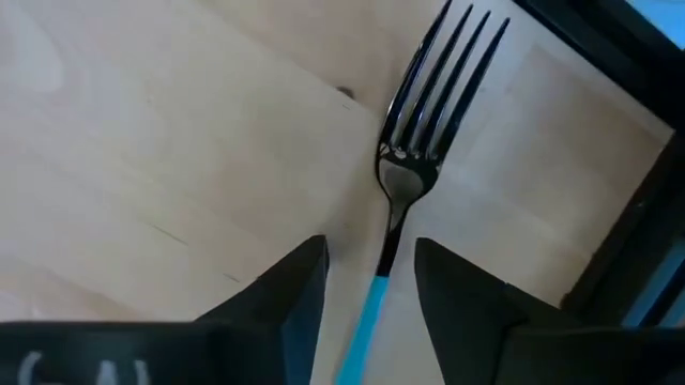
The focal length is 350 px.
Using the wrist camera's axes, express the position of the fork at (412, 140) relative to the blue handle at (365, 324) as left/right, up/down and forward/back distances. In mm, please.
15 mm to the right / 64 mm up / 7 mm back
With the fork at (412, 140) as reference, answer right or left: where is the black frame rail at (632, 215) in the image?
right
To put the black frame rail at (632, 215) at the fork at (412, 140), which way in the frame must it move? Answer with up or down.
up
